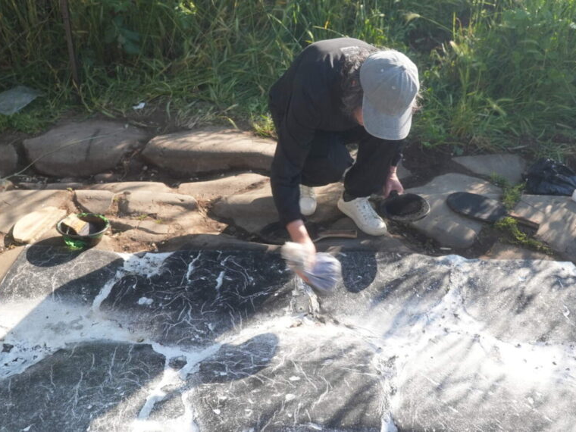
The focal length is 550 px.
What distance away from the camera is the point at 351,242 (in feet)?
9.55

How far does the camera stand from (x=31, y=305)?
2.44m

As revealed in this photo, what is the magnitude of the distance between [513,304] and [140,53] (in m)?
3.11

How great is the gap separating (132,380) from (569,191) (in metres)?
2.73

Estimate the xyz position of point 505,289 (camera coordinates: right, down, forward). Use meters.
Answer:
(1.04, 0.35, 2.63)

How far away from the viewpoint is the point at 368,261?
2.77m

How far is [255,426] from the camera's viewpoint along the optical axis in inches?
77.6

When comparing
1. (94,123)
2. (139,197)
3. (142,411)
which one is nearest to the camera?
(142,411)

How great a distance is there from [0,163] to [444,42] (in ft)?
11.3

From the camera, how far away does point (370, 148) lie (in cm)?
272

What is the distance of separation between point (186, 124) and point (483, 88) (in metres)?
2.17

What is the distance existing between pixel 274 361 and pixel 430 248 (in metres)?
1.20

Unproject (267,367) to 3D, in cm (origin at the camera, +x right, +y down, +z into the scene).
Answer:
(-8, 60, 218)

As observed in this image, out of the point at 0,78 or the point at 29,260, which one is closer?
the point at 29,260

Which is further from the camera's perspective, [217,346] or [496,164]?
[496,164]

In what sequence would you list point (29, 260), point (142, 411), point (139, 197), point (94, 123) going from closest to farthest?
point (142, 411) < point (29, 260) < point (139, 197) < point (94, 123)

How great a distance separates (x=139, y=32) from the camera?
4.14 m

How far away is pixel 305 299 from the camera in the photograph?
2513 millimetres

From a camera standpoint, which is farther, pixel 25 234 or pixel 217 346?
pixel 25 234

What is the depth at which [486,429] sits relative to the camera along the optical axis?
2.00 m

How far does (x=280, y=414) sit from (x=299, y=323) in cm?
48

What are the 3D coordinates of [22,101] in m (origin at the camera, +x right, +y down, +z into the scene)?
(-1.90, -0.82, 4.01)

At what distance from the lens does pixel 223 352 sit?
7.38ft
